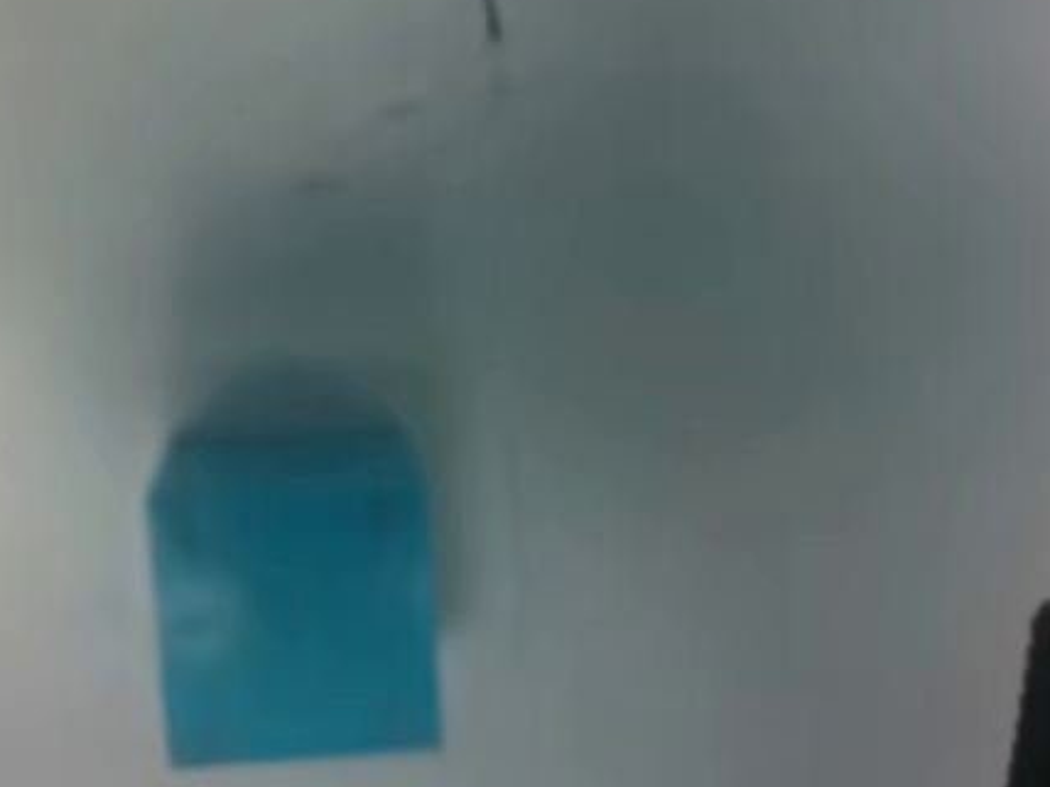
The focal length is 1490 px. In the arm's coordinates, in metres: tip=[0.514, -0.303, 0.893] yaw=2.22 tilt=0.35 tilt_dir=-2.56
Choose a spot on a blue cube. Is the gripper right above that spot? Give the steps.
Blue cube: pixel (298, 587)
Spot straight below the gripper: (391, 498)
Gap right in the image ~ -0.013 m
Gap up in the image ~ -0.013 m
Image right, in the arm's axes = (cos(yaw), sin(yaw)) = (cos(2.22), sin(2.22)) = (-0.605, 0.797)
Image up, in the arm's axes = (-sin(yaw), cos(yaw)) = (-0.797, -0.605)
Move = gap right * image right + gap up * image up = -0.013 * (-0.605, 0.797) + (-0.013) * (-0.797, -0.605) = (0.018, -0.002) m
New position = tip + move = (0.514, -0.303) + (0.018, -0.002) = (0.532, -0.305) m
Distance to move = sqrt(0.018**2 + (-0.002)**2) = 0.018 m
Lined up (within 0.02 m)? 0.018 < 0.02, so yes
